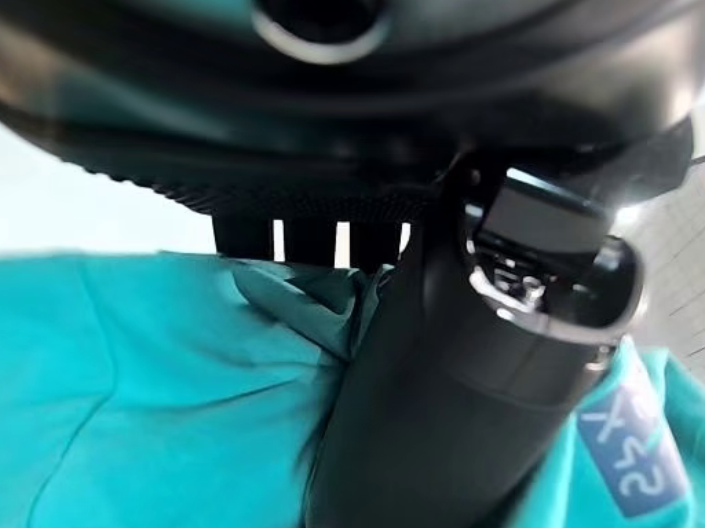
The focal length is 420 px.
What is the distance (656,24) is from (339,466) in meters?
0.079

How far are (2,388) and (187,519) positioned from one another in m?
0.064

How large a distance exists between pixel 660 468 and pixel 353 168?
7.8cm

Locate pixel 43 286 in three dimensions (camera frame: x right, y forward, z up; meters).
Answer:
(-0.083, 0.113, -0.006)

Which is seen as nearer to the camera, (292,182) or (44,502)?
(292,182)

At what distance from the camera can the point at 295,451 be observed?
98mm

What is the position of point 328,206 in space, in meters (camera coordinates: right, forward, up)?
(-0.005, 0.083, 0.011)

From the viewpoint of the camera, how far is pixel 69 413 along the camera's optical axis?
11.2 centimetres

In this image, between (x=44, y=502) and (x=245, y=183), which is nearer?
(x=245, y=183)

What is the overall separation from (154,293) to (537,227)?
0.309 ft

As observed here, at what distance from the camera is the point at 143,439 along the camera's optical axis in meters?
0.106

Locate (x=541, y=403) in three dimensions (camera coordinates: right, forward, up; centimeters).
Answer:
(2.8, 6.1, -2.1)

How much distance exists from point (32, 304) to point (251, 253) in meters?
0.057

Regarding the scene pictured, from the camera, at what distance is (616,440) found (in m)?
0.076

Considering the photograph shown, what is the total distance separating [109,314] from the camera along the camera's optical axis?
0.110 m

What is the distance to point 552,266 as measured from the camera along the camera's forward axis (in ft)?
0.215

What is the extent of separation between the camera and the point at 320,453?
88 mm

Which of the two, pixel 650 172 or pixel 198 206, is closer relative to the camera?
pixel 650 172

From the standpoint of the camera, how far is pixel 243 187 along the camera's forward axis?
0.073m

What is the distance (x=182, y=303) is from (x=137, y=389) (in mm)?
28

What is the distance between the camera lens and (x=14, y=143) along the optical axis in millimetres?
463
